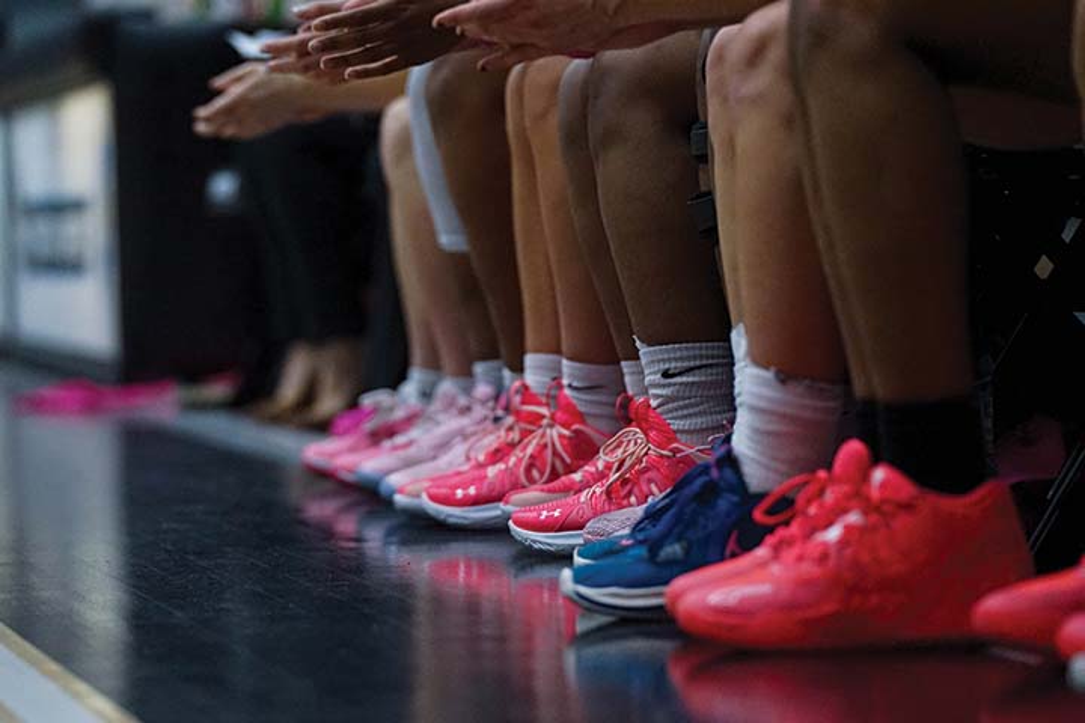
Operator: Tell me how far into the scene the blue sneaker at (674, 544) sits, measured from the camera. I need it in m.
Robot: 2.31
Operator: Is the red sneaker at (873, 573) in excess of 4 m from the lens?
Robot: No
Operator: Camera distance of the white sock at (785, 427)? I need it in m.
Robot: 2.27
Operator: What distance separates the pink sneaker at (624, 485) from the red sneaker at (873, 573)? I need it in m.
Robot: 0.51
